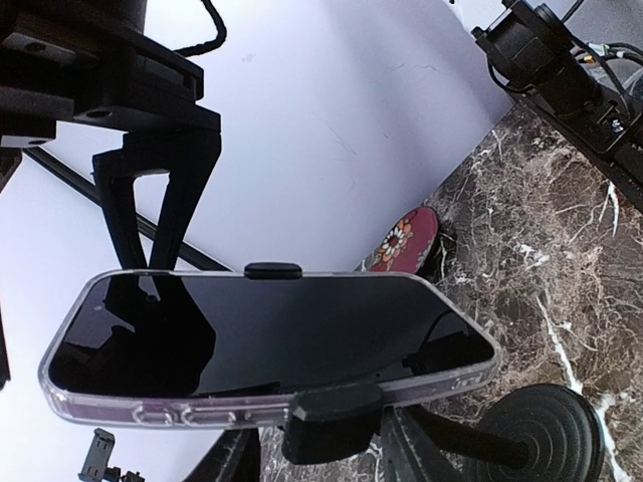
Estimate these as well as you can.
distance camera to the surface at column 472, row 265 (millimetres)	365
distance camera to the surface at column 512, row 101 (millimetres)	500
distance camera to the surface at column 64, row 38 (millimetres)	61
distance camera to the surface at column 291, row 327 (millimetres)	111
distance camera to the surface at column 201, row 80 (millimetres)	124
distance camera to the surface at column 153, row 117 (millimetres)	101
